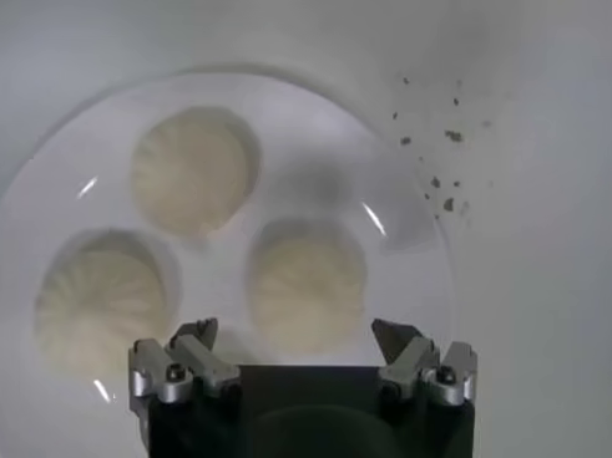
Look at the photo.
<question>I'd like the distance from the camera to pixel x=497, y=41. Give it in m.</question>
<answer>0.357</answer>
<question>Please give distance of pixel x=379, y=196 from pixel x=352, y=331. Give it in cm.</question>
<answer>9.9</answer>
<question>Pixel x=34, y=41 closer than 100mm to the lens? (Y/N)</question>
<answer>N</answer>
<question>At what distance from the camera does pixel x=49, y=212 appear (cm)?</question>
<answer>25.7</answer>
